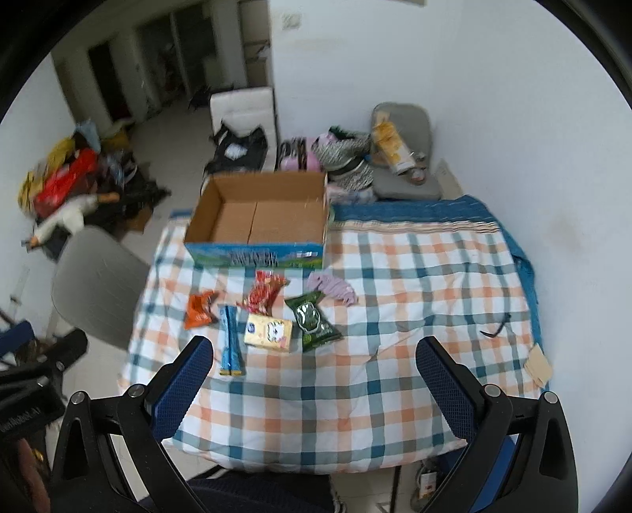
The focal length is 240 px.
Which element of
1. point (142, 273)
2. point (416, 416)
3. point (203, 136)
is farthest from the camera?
point (203, 136)

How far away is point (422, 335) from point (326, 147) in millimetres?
1000

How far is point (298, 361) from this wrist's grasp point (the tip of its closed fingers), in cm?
37.6

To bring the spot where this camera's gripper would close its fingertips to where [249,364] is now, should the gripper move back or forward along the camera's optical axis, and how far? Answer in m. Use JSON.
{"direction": "forward", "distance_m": 0.332}

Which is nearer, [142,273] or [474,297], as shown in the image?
[474,297]

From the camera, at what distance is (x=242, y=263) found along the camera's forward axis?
0.562 metres

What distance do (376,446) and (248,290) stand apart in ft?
1.474

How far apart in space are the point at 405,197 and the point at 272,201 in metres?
0.794

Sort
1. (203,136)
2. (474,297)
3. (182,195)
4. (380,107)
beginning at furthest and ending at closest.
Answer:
(203,136) → (182,195) → (380,107) → (474,297)

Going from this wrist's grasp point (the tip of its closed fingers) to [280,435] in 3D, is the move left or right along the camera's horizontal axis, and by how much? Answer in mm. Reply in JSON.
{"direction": "left", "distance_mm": 65}

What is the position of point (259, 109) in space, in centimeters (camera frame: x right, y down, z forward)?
(-30.4, -89.4, 114.7)

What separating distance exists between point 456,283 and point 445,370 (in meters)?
0.556

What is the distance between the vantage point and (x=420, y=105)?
3.523 ft

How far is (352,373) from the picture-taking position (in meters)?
0.460

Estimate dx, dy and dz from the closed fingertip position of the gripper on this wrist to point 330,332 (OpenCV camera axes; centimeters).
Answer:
(3.2, 9.6, 35.2)

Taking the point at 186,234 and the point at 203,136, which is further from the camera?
the point at 203,136

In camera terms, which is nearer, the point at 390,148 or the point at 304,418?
the point at 304,418

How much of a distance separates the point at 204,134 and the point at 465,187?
2697 millimetres

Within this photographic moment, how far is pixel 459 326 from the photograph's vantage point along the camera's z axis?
0.512 m

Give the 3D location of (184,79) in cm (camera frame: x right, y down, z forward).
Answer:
(-219.1, -320.8, 277.1)

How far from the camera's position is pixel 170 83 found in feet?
10.214

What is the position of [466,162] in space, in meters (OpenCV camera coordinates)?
(0.724, -0.497, 0.909)

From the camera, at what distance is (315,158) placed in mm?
1204

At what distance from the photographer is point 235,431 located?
1.249 feet

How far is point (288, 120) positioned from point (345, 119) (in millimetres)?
335

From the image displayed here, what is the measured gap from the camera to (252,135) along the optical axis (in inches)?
48.67

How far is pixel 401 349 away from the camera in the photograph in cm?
48.6
